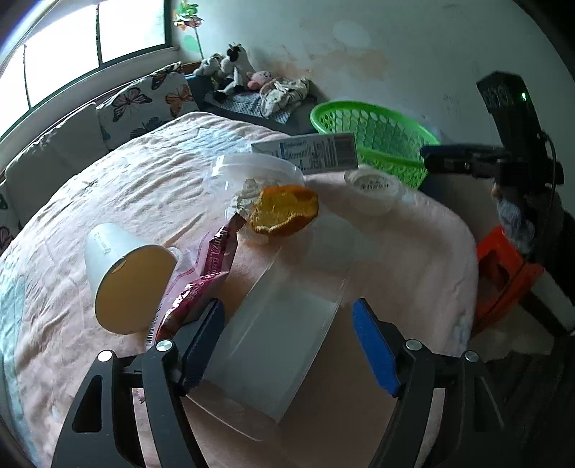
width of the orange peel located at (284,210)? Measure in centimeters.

~4.6 cm.

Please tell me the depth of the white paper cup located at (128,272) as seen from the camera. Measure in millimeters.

~114 mm.

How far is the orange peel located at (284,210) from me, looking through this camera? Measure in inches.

~5.8 in.

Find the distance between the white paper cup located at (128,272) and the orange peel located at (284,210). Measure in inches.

~4.4 in.

